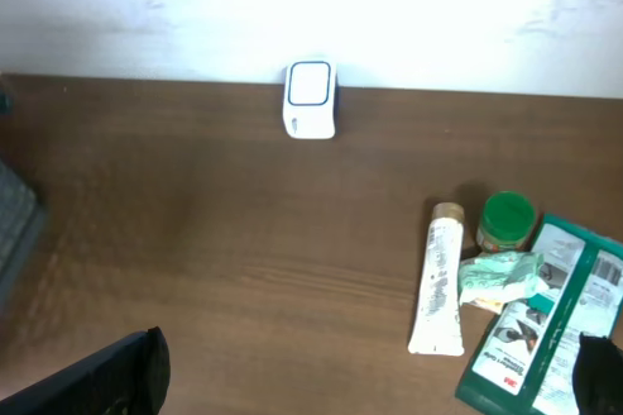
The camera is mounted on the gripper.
Reading the image line by line, starting at the top like a page of text, which of the green-lidded jar or the green packet @ (513, 386) comes later?
The green packet.
Suppose the planner flips the frame vertically. Which side, left or right, holds the green packet @ (513, 386)?
Right.
Pulling the green-lidded jar to centre it in the picture: is the leading edge its right or left side?
Left.
